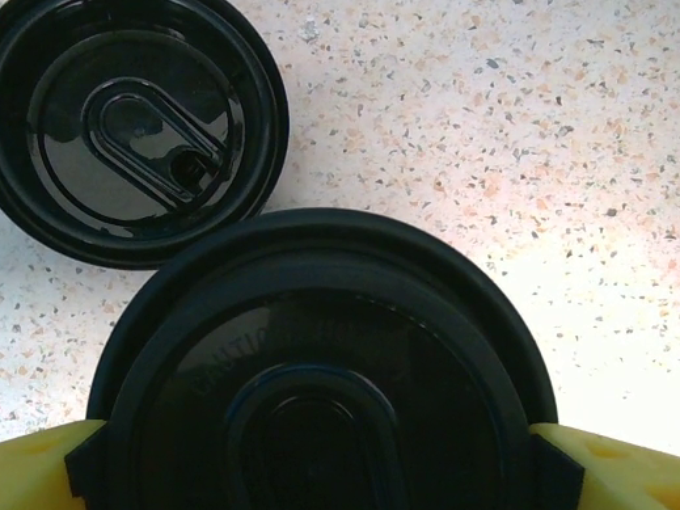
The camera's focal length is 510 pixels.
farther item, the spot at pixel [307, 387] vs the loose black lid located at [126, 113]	loose black lid located at [126, 113]
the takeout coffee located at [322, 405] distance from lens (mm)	83
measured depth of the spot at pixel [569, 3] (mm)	203
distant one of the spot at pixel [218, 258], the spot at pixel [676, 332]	spot at pixel [676, 332]
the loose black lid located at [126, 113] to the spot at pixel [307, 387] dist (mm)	120
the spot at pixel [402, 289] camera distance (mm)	83
